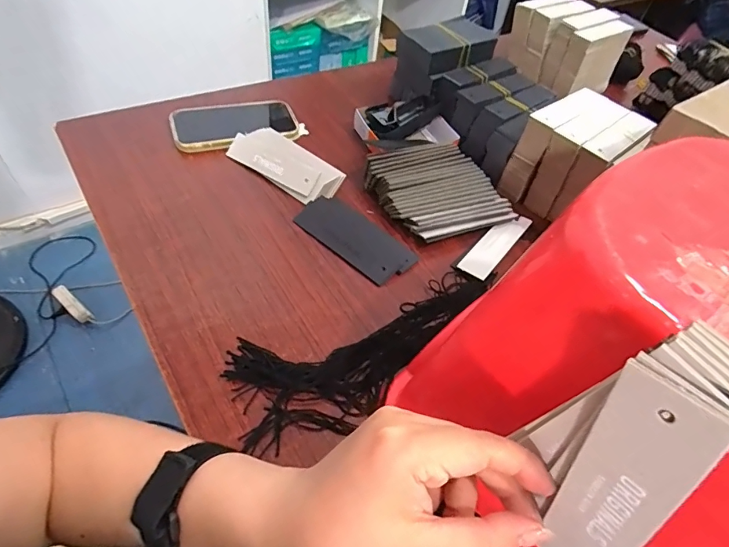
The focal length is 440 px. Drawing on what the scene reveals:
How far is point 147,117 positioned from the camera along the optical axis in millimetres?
578

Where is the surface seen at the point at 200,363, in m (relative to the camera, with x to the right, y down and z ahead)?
(-0.138, 0.076, 0.370)

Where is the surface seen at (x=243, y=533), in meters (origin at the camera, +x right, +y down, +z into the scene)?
(-0.054, 0.116, 0.197)

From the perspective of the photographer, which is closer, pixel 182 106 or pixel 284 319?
pixel 284 319

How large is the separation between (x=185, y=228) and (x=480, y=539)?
16.23 inches

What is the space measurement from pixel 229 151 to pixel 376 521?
478mm

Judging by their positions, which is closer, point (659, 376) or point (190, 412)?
point (659, 376)

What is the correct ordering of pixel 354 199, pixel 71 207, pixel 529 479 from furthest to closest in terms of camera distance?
pixel 71 207
pixel 354 199
pixel 529 479

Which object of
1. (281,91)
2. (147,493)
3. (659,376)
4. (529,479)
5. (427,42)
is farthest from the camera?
(281,91)

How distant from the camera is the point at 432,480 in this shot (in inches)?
6.75

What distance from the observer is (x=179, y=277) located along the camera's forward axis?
0.427 metres

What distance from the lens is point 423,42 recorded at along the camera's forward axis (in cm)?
58.6

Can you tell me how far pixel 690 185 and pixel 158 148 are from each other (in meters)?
0.540

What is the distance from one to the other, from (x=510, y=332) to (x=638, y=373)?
103 mm

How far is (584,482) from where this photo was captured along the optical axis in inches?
6.74

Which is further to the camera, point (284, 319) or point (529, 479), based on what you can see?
point (284, 319)

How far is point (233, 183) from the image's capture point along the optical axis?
0.519 meters

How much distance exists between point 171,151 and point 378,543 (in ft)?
1.677

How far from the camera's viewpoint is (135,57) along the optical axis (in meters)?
1.187

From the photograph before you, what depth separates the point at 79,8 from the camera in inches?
37.21

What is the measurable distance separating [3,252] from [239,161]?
129.8cm

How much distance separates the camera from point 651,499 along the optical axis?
0.149 m

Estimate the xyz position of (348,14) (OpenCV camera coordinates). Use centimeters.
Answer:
(-5.5, -88.7, 151.0)
